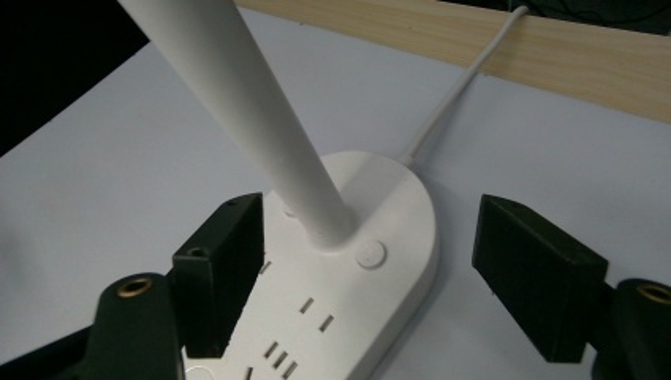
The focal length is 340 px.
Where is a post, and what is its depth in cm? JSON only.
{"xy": [261, 133], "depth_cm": 10.5}
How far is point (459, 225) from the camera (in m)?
0.186
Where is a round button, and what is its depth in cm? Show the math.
Location: (372, 255)
Edges: (356, 254), (385, 254)
Apparent span = 385 - 356 = 29 px
True span ≈ 1.3 cm
Depth = focal length × true span / apparent span = 340 × 1.3 / 29 = 15.2 cm
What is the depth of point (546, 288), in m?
0.074
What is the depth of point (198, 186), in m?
0.267
